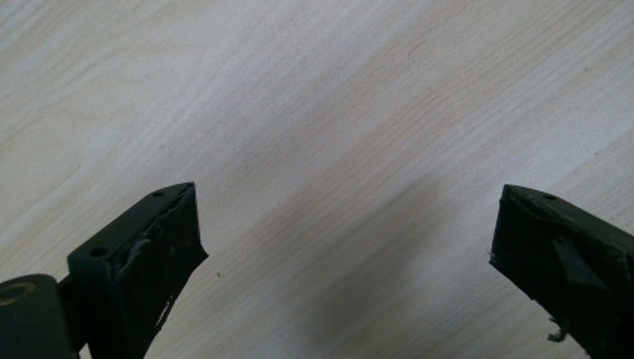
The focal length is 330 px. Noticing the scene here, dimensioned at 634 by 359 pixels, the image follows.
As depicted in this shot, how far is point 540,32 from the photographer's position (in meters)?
0.123

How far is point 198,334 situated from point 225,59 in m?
0.115

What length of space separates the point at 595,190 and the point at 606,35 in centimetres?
5.8

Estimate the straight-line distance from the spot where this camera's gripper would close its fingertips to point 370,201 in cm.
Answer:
1.9

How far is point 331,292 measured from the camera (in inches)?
5.12

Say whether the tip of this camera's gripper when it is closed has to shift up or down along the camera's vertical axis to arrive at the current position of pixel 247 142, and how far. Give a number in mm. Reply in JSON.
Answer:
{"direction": "up", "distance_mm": 23}

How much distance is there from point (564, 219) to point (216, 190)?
11.5 centimetres

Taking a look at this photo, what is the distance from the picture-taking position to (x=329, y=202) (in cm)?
13.0

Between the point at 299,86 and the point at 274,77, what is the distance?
1.1 cm

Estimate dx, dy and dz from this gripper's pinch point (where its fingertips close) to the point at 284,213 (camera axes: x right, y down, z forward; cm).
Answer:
(-2.3, 0.6, 1.8)

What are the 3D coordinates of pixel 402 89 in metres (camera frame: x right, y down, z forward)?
(0.034, -0.036, 0.127)

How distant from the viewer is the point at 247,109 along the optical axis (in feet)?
0.436

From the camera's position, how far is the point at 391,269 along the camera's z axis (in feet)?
0.420

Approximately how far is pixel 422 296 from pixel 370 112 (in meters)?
0.075

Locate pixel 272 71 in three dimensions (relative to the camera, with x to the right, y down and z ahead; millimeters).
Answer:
(-18, -44, 132)

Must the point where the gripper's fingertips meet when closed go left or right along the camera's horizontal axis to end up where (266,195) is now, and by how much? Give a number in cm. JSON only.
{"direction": "left", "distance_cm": 3.0}

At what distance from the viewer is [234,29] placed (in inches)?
5.23

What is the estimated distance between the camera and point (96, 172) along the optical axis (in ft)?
0.456

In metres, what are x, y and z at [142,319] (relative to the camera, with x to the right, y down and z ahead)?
(-0.036, 0.029, 0.066)

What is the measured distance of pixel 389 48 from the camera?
12.8 centimetres

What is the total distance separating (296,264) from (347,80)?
7.6 cm

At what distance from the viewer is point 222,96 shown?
0.438ft
